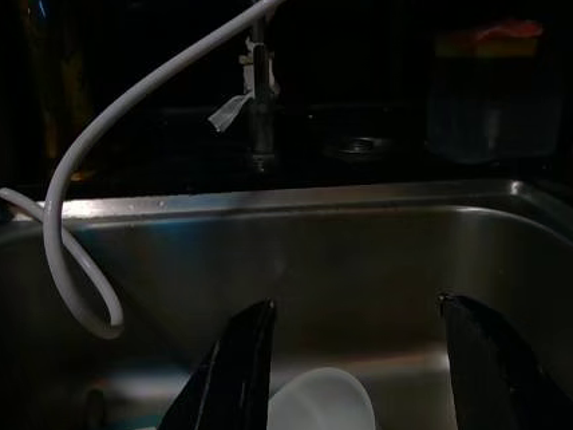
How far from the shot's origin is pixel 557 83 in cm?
56.2

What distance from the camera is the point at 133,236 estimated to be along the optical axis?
539 mm

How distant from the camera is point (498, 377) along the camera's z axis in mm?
79

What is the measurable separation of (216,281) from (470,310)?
1.558ft

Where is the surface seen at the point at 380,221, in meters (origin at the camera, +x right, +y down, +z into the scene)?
(0.095, 0.007, 0.548)

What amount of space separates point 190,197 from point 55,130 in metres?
0.145

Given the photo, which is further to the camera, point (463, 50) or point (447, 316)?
point (463, 50)

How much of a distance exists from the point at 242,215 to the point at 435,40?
279 millimetres

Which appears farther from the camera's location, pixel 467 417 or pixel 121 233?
pixel 121 233

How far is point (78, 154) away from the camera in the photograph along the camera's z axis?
0.405m

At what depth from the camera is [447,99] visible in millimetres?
577

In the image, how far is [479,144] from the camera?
57.4 cm

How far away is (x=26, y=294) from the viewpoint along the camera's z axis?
0.509 m

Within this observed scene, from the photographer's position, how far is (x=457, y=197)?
556 mm

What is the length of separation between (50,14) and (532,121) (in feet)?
1.592

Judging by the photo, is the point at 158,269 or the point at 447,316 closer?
the point at 447,316

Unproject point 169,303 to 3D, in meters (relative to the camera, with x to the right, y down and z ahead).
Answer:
(-0.119, 0.091, 0.562)

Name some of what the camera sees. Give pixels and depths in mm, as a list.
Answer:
- white bowl (320,425): 485 mm
